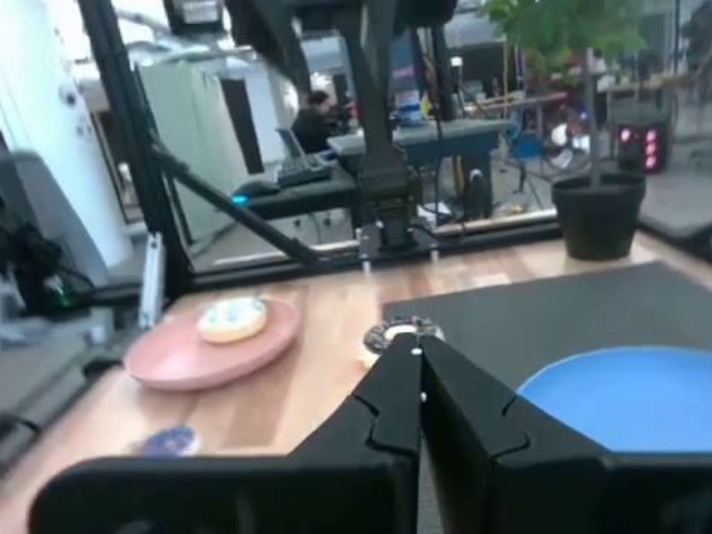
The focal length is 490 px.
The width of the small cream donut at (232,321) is seventy-seven millimetres.
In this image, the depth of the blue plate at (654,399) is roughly three hundred forty-seven millimetres.
